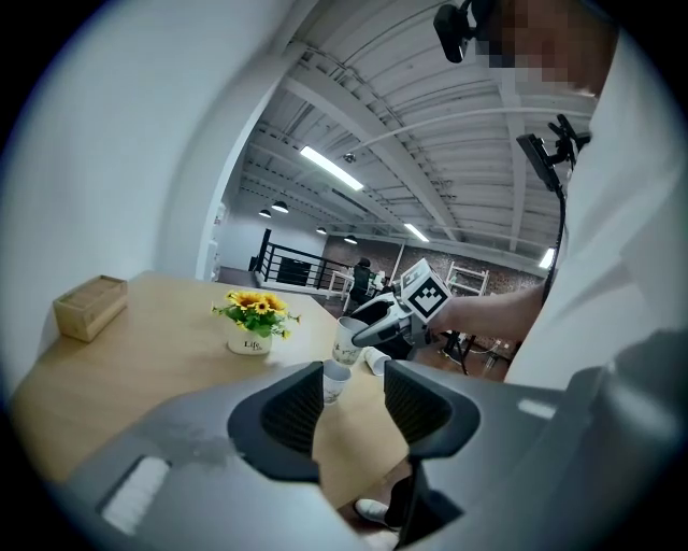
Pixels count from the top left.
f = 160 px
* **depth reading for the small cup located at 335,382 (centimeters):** 29
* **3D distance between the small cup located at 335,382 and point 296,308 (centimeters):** 57
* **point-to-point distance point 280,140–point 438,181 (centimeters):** 290
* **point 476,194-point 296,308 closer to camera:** point 296,308
